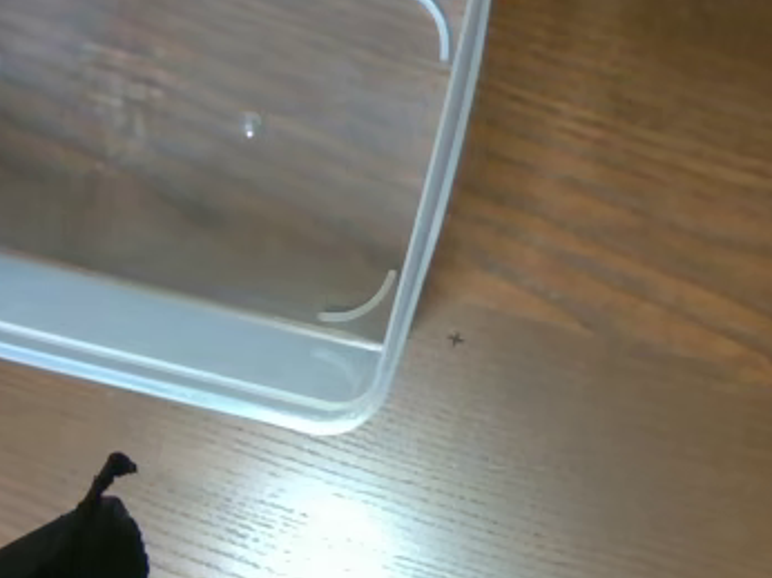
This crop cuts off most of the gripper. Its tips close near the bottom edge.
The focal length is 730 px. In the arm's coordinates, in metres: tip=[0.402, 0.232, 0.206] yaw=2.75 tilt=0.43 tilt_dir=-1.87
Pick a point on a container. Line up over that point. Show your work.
Container: at (123, 94)
Spot straight below the gripper: (506, 372)
Gap right in the picture ≈ -0.167 m
Gap up in the picture ≈ 0.119 m
Picture right, in the arm's axes = (cos(yaw), sin(yaw)) = (cos(2.75), sin(2.75)) = (-0.924, 0.382)
Picture up, in the arm's axes = (-sin(yaw), cos(yaw)) = (-0.382, -0.924)
Move = gap right · picture right + gap up · picture up = -0.167 · (-0.924, 0.382) + 0.119 · (-0.382, -0.924) = (0.109, -0.174) m
Goal = tip + move = (0.402, 0.232) + (0.109, -0.174) = (0.511, 0.058) m
Distance to move = √(0.109² + (-0.174)²) = 0.205 m
Already lined up (within 0.02 m)? 0.205 ≥ 0.02, so no
